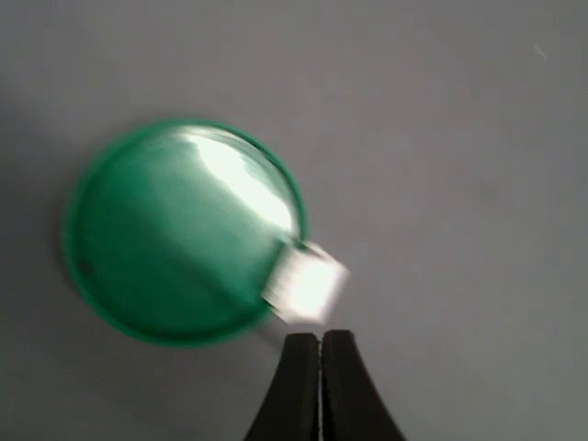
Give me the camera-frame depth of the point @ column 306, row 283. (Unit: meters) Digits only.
0.215
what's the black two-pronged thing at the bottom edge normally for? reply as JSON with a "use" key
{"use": "grasping and holding objects"}
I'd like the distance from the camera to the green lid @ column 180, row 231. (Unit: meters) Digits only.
0.211
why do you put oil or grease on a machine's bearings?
It cuts friction and wear between the moving parts.
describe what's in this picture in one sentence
A blurry view of a round green lid-like disc with a small white blocky piece at its edge on a plain grey surface, with black gripper tips at the bottom.
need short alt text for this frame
Round green disc and a small white piece on a grey surface, just ahead of a black gripper.
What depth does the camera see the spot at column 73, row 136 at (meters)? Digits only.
0.202
